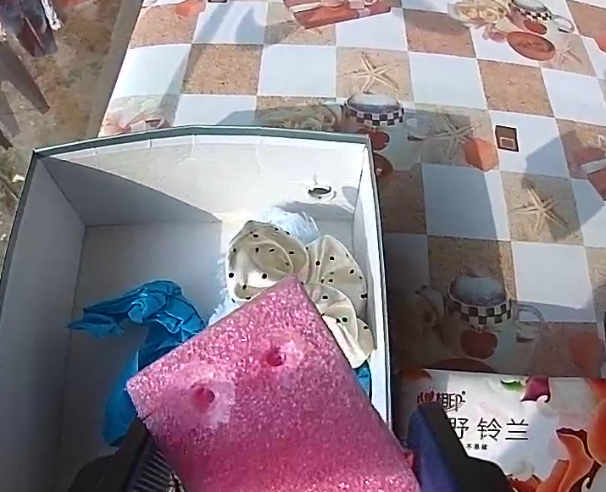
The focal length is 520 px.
For this image, is the camera closer to point (506, 203) or not, when compared with point (508, 408)? Answer yes or no.
Answer: No
the camera and point (366, 407) less than 7 cm apart? Answer yes or no.
Answer: No
Find the distance between point (330, 409) and the camera.
Answer: 10.2 cm
